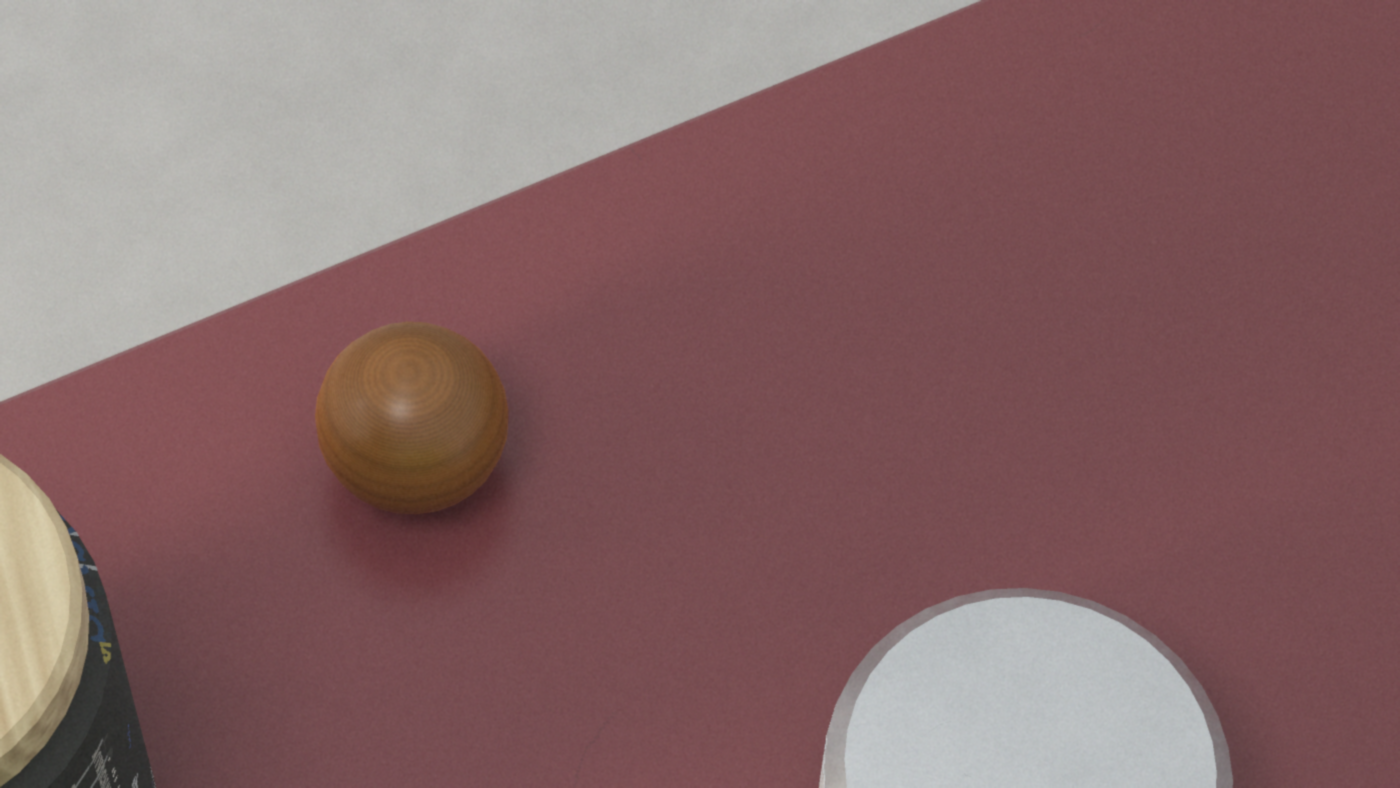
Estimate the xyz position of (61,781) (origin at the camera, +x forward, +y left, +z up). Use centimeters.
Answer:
(70.0, 11.9, -7.2)

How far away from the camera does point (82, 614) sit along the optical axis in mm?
695

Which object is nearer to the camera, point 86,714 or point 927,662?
point 86,714

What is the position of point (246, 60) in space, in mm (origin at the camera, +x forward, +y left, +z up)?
(1730, 209, 154)

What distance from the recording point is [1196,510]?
843mm

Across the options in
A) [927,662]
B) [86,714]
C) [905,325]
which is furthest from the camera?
[905,325]

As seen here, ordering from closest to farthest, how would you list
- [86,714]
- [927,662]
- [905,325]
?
[86,714], [927,662], [905,325]

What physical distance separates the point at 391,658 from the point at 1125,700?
0.528ft

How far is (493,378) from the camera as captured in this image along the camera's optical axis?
0.818 m

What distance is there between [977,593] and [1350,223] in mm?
150

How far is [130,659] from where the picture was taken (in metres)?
0.818

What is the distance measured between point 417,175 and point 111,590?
2.915 ft

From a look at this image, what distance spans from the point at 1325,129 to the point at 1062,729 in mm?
189

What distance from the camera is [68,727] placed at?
699 millimetres

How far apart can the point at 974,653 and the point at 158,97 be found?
999 millimetres

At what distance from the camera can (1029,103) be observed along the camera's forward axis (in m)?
0.893

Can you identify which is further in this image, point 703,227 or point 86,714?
point 703,227

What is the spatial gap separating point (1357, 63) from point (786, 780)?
233 mm

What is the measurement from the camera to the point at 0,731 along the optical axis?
67.9cm

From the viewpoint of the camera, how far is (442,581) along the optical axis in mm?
830

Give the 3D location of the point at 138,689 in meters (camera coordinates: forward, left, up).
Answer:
(0.815, 0.122, -0.064)

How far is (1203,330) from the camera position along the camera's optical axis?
0.865 meters
